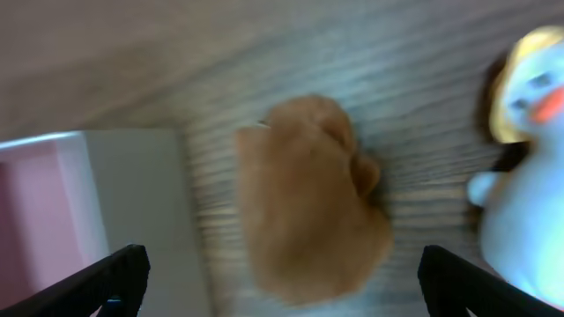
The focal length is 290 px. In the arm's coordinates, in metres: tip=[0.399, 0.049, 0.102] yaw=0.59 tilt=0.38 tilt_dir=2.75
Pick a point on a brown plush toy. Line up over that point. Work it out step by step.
Brown plush toy: at (308, 207)
Going straight down, the gripper lands at: (294, 229)
Error right in the image ≈ 0.006 m
Error up in the image ≈ 0.009 m
Image right, in the arm's axes = (cos(yaw), sin(yaw)) = (cos(0.59), sin(0.59)) = (0.831, 0.556)
Image up, in the arm's axes = (-sin(yaw), cos(yaw)) = (-0.556, 0.831)
Move = error right · image right + error up · image up = 0.006 · (0.831, 0.556) + 0.009 · (-0.556, 0.831) = (0.000, 0.011) m
New position = tip + move = (0.399, 0.049) + (0.000, 0.011) = (0.399, 0.060) m
Distance to move = √(0.000² + 0.011²) = 0.011 m
Lined up before moving (within 0.02 m)? 0.011 < 0.02, so yes
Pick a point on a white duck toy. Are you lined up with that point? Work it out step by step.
White duck toy: at (529, 167)
Going straight down, the gripper lands at: (294, 229)
Error right in the image ≈ 0.104 m
Error up in the image ≈ 0.026 m
Image right, in the arm's axes = (cos(yaw), sin(yaw)) = (cos(0.59), sin(0.59)) = (0.831, 0.556)
Image up, in the arm's axes = (-sin(yaw), cos(yaw)) = (-0.556, 0.831)
Move = error right · image right + error up · image up = 0.104 · (0.831, 0.556) + 0.026 · (-0.556, 0.831) = (0.072, 0.079) m
New position = tip + move = (0.399, 0.049) + (0.072, 0.079) = (0.471, 0.128) m
Distance to move = √(0.072² + 0.079²) = 0.107 m
Lined up (within 0.02 m)? 0.107 ≥ 0.02, so no
